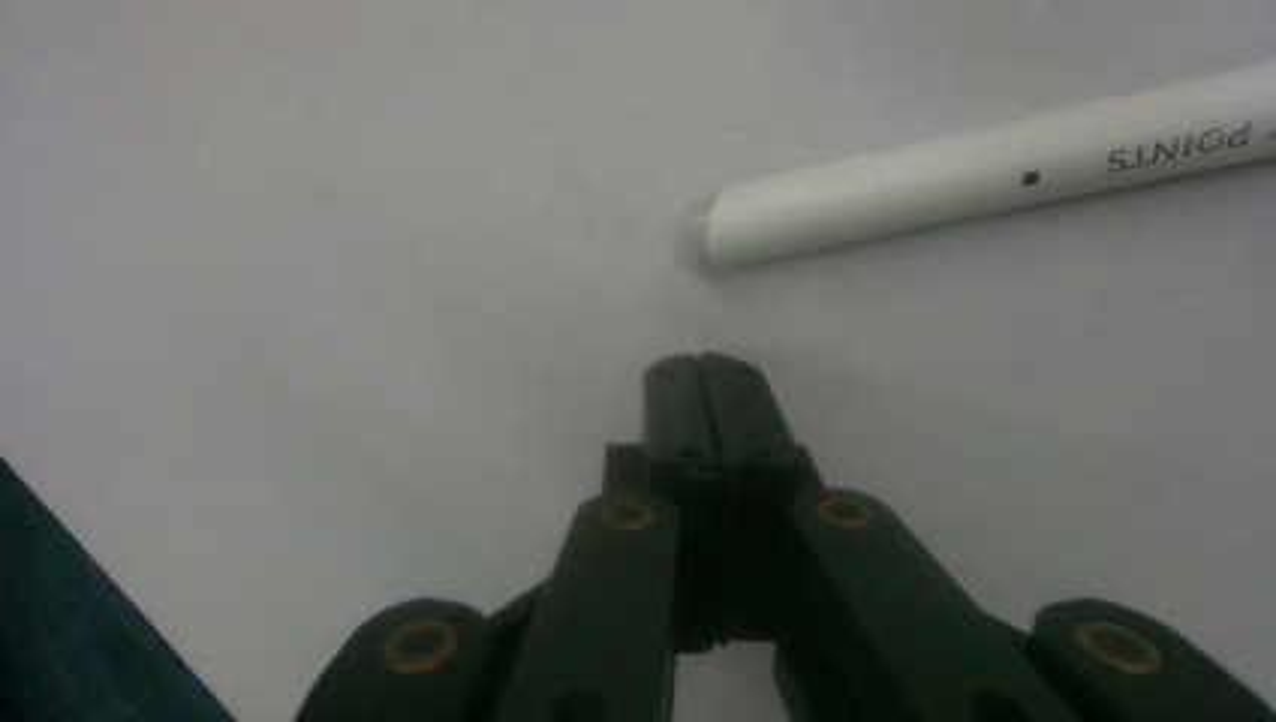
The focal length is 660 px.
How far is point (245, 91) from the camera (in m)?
0.14
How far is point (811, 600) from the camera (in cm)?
6.3
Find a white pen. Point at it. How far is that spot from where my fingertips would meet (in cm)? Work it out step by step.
Where the fingertips would meet: at (688, 399), depth ≈ 11.2 cm
White pen: at (976, 166), depth ≈ 9.6 cm
Ahead = object depth - fingertip depth = 9.6 - 11.2 = -1.6 cm
Right of the fingertips ≈ 4.1 cm
Down from the fingertips ≈ -3.5 cm
Distance = sqrt(ahead^2 + right^2 + down^2) = sqrt((-1.6)^2 + 4.1^2 + (-3.5)^2) = 5.6 cm
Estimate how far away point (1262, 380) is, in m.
0.10
